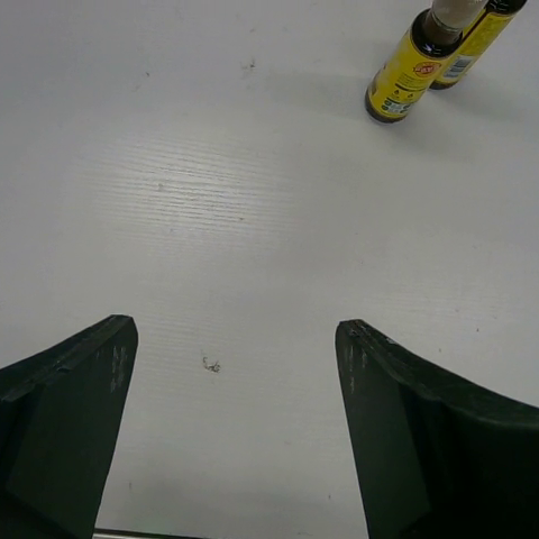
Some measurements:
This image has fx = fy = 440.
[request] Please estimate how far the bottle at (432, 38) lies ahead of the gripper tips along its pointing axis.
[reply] The approach depth from the fingertips to the bottle at (432, 38) is about 22.7 cm.
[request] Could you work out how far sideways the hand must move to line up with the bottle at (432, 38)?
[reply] Measured left/right from the fingertips, the bottle at (432, 38) sits 12.7 cm right.
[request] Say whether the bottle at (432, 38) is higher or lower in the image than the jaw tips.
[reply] In the image, the bottle at (432, 38) appears higher than the jaw tips.
